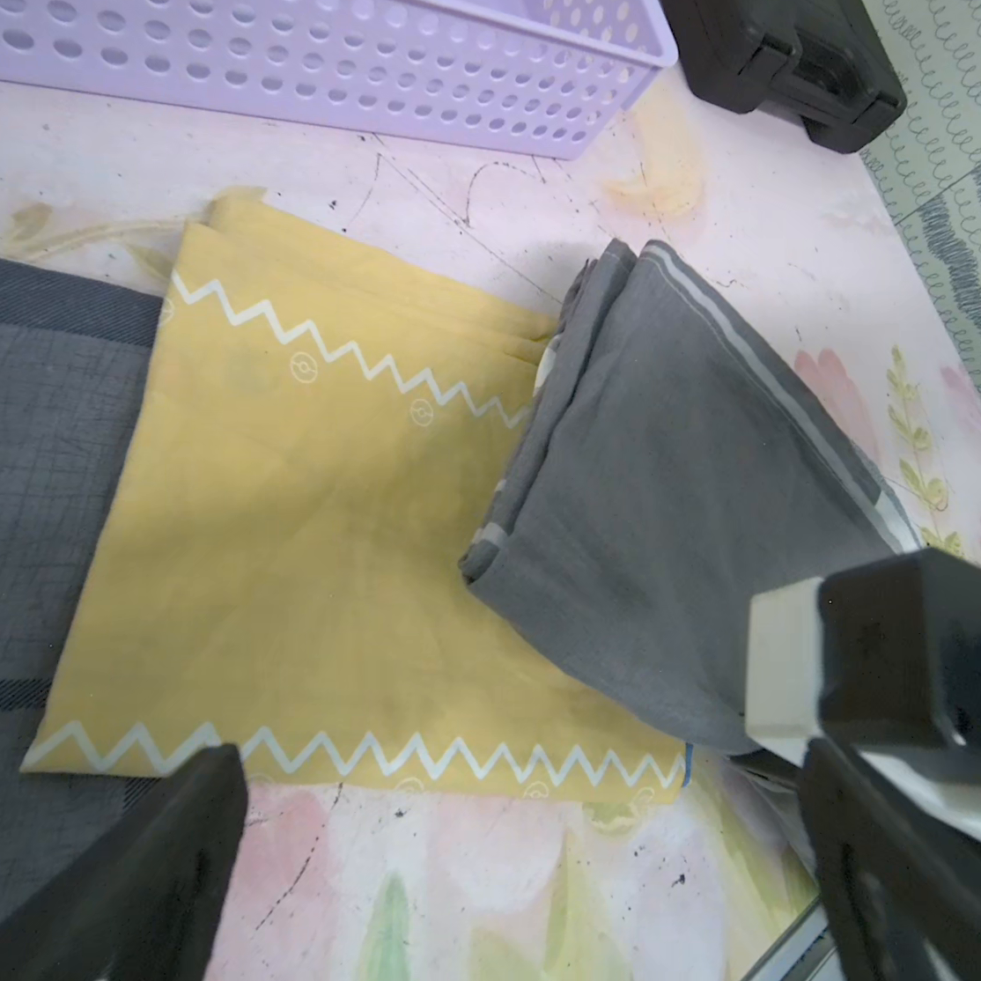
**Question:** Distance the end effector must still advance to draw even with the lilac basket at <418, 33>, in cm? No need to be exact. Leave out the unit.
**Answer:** 25

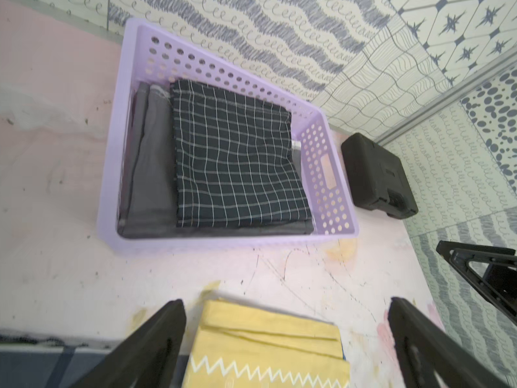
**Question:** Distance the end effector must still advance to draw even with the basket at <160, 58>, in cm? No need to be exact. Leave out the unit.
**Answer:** 27

